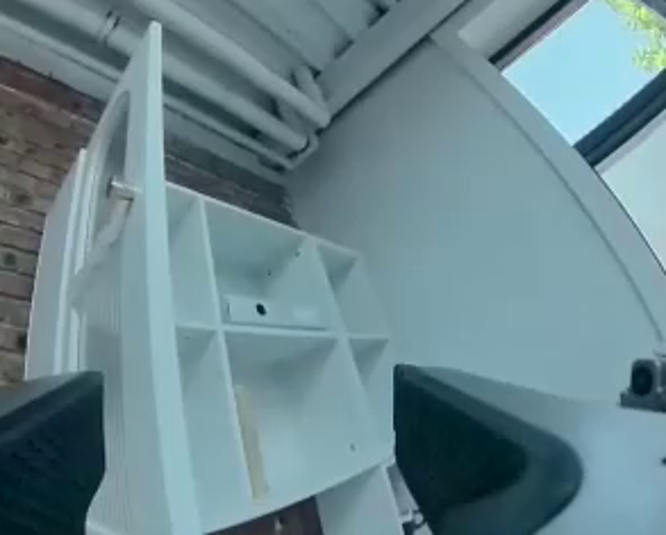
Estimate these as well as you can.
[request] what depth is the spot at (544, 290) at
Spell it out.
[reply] One hundred fifteen centimetres
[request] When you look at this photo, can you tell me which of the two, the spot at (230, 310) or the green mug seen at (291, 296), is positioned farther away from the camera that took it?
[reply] Not in the image
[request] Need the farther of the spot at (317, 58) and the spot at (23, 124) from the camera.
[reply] The spot at (317, 58)
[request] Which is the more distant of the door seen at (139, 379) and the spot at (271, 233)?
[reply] The spot at (271, 233)
